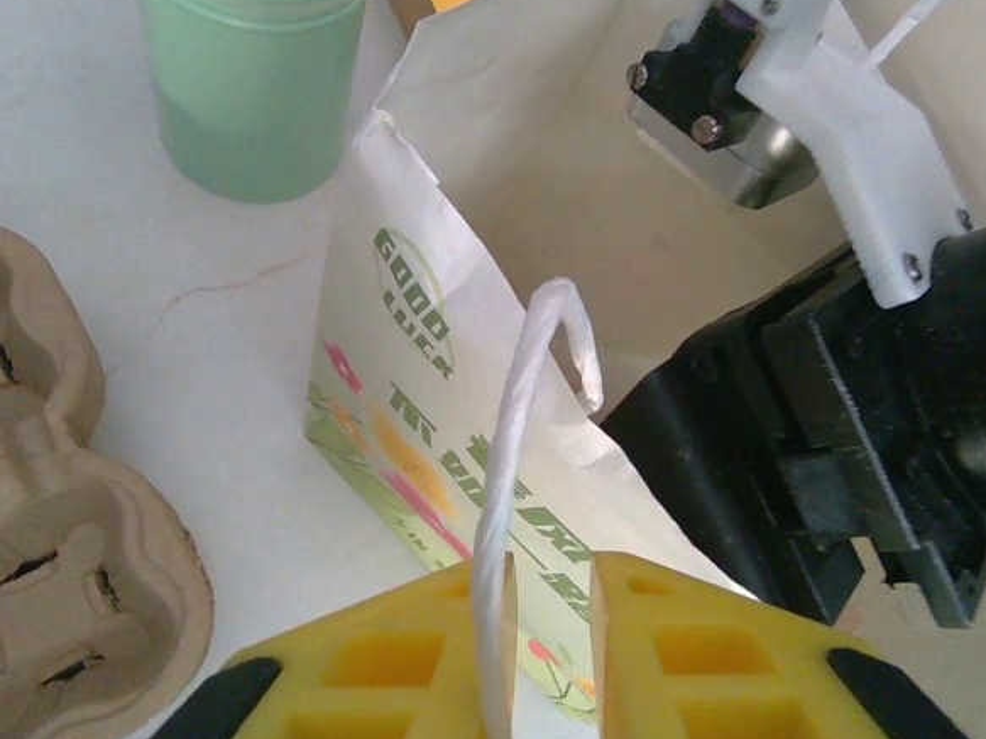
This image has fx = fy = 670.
[request] Give me the depth of the green tumbler. (Unit: inches) Round it. Leave out the unit.
[reply] 12
[request] Give me the depth of the paper bag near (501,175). (Unit: inches) Round it. Leave out the unit.
[reply] 10
[request] How big is the sideways gap from the hand to the green tumbler, and which way in inches? Round it. Leave out the unit. Use signs: + is right.
[reply] -5
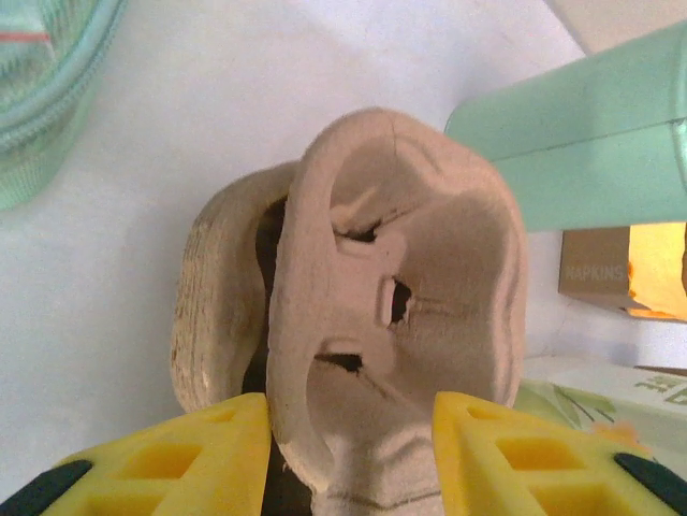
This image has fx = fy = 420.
[request] Give me the depth of the mint-green cup near (585,139). (Unit: inches) Round it. Leave out the unit.
[reply] 9
[request] How big is the sideways gap from the hand to the mint-green cup near (585,139), and which way in inches? Round it. Leave out the unit. Positive means right.
[reply] 5
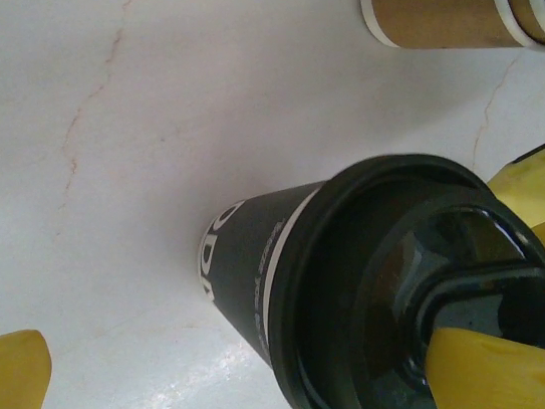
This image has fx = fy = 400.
[request] Give me the depth of the brown cup near (418,5). (Unit: inches) Round it. Leave out the unit.
[reply] 8
[request] How big is the sideways gap from the hand to the brown cup near (418,5), and which way in inches? Round it. Leave out the unit. Use signs: + is right.
[reply] 4
